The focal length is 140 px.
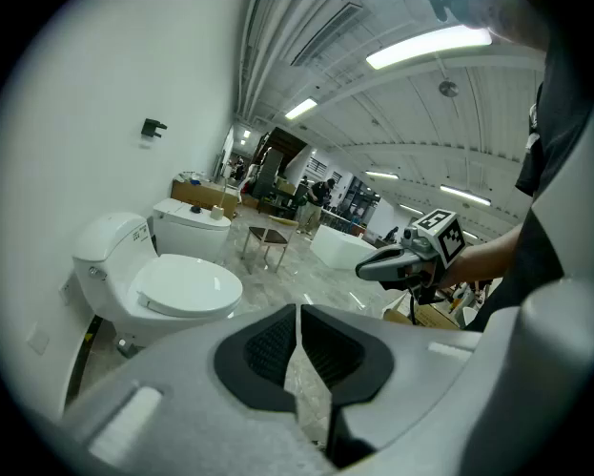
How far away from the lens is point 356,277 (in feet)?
8.808

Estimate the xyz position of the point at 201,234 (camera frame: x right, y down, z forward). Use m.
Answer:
(-0.812, -0.030, 1.102)

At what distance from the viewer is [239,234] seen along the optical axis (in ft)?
7.633

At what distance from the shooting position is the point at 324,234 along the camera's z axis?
2.878 m

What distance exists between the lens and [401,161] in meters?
3.044

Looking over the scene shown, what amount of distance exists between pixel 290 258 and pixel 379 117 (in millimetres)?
3093

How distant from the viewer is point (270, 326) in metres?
0.075

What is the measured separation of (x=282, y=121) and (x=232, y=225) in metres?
3.566

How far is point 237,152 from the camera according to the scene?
190.03 inches

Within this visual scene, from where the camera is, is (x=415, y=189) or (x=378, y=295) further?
(x=415, y=189)

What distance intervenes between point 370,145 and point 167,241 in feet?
14.714

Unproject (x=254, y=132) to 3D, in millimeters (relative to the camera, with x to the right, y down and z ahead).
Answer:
(-1626, -3997, 4591)

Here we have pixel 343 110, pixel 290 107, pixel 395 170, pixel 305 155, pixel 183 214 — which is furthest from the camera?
pixel 305 155

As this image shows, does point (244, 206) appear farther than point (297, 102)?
Yes

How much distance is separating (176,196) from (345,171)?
505.5 cm

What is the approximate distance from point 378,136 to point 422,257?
3845mm

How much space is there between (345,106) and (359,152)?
1582 millimetres

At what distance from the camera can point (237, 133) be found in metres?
4.440

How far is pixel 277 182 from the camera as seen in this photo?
4.677 meters

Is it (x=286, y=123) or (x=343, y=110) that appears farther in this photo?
(x=286, y=123)

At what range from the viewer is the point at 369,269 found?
0.218 meters

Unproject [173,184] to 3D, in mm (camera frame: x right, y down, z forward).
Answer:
(-1461, -623, 1332)

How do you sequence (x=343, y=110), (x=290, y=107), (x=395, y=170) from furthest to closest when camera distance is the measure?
(x=395, y=170), (x=290, y=107), (x=343, y=110)
